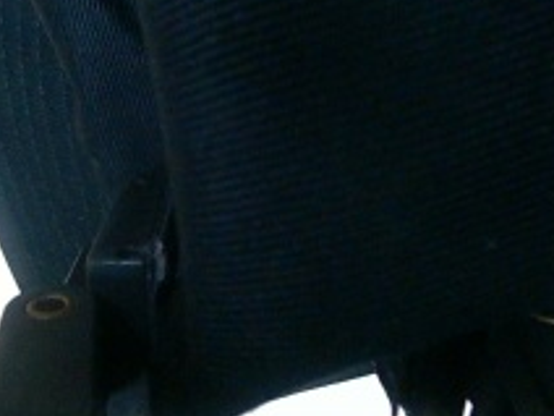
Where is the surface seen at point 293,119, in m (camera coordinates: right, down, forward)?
(0.002, -0.010, 0.067)

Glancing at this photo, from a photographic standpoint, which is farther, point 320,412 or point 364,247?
point 320,412

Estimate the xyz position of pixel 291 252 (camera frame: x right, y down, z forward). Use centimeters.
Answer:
(0.2, 0.5, 7.0)

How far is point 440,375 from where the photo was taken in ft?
0.267

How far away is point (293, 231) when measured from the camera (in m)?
0.070

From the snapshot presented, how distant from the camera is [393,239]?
0.071 m

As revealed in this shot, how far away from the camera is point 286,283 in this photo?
0.071 metres

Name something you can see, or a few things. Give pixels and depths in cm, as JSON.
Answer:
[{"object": "fabric", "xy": [385, 100], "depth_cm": 6.8}]

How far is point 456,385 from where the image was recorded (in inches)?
3.22

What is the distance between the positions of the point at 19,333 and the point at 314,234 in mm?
38

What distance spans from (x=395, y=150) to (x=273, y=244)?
1.8 centimetres

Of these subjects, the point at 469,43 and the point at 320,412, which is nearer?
the point at 469,43

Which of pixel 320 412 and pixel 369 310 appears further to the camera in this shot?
pixel 320 412

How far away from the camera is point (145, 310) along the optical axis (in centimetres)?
7.6

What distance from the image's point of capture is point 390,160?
0.228 ft

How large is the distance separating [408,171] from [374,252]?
0.011 metres

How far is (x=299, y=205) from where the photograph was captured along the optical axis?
69 millimetres
